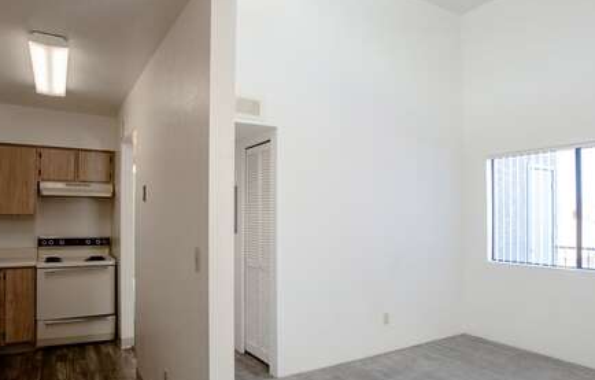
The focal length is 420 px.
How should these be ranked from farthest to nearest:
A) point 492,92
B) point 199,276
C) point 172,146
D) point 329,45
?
point 492,92 > point 329,45 > point 172,146 > point 199,276

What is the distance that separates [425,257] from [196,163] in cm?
333

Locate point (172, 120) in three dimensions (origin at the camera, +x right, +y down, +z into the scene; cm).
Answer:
(-80, -44, 269)

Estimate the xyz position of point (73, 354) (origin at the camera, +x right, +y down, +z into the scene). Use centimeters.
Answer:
(-231, 170, 422)

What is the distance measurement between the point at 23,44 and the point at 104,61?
53 centimetres

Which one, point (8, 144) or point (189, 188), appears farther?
point (8, 144)

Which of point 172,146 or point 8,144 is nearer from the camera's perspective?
point 172,146

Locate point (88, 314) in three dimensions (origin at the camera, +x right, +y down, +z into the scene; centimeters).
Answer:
(-229, 137, 451)

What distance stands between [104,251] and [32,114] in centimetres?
179

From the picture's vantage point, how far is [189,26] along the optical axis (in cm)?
237

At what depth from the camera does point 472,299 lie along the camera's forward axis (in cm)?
498

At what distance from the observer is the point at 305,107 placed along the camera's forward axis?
3956 millimetres

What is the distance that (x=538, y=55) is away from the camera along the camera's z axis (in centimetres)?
451

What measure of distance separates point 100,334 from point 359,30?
4.30 meters

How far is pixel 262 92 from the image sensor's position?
3.74 m

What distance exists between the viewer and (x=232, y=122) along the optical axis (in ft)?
6.91

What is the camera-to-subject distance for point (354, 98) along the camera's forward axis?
4.28 meters

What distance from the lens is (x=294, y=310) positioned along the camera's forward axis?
3743mm

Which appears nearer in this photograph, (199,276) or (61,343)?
(199,276)

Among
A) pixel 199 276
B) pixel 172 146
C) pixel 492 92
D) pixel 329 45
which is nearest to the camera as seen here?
pixel 199 276

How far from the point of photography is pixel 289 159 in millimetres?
3838

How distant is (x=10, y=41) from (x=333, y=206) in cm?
284

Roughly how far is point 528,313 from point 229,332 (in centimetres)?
368
